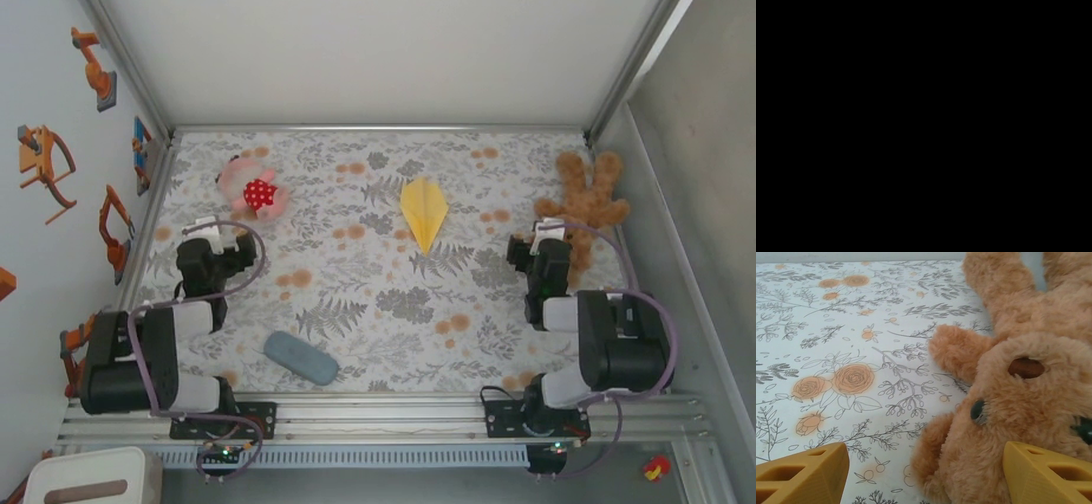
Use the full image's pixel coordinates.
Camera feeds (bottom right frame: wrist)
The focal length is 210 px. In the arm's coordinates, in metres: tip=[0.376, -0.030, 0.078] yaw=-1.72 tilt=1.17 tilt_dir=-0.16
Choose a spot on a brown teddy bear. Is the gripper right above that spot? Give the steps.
Brown teddy bear: pixel (1018, 399)
Spot straight below the gripper: (923, 482)
Error right in the image ≈ 0.046 m
Error up in the image ≈ 0.023 m
Image right, in the arm's axes = (cos(yaw), sin(yaw)) = (cos(-1.72), sin(-1.72)) = (-0.149, -0.989)
Image up, in the arm's axes = (-sin(yaw), cos(yaw)) = (0.989, -0.149)
Move = error right * image right + error up * image up = 0.046 * (-0.149, -0.989) + 0.023 * (0.989, -0.149) = (0.016, -0.049) m
Target = tip + move = (0.376, -0.030) + (0.016, -0.049) = (0.392, -0.079) m
Distance to move = sqrt(0.016^2 + (-0.049)^2) = 0.052 m
Lined up (within 0.02 m)? 0.052 >= 0.02, so no
